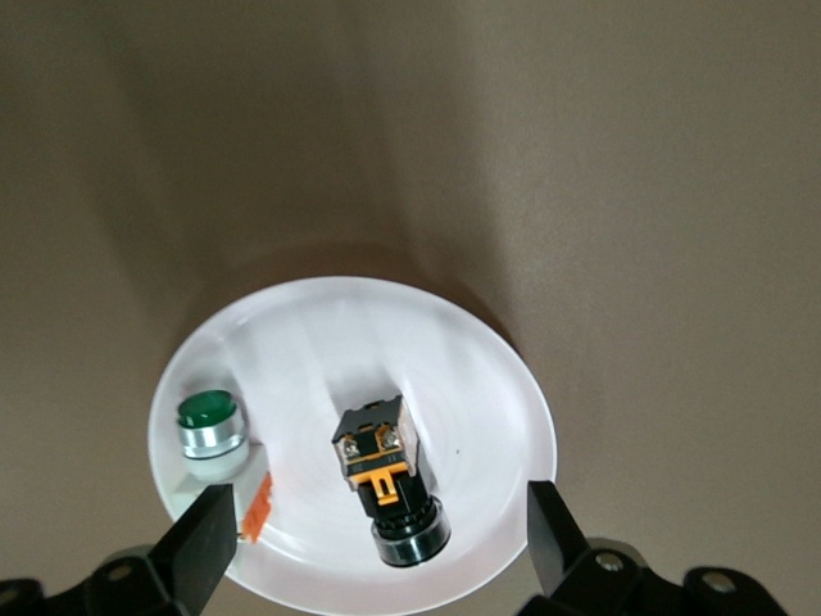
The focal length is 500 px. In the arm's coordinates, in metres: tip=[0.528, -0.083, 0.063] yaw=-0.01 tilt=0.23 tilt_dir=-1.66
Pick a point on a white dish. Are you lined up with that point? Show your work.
White dish: at (486, 372)
Where the gripper would land: (388, 409)
Gap right in the image ~ 0.044 m
Gap up in the image ~ 0.009 m
Image right, in the arm's axes = (cos(yaw), sin(yaw)) = (cos(-0.01), sin(-0.01)) = (1.000, -0.010)
Image up, in the arm's axes = (-sin(yaw), cos(yaw)) = (0.010, 1.000)
Move = gap right * image right + gap up * image up = 0.044 * (1.000, -0.010) + 0.009 * (0.010, 1.000) = (0.044, 0.009) m
New position = tip + move = (0.528, -0.083) + (0.044, 0.009) = (0.572, -0.074) m
Length of the move = sqrt(0.044**2 + 0.009**2) = 0.045 m
Lined up (within 0.02 m)? 0.045 >= 0.02, so no
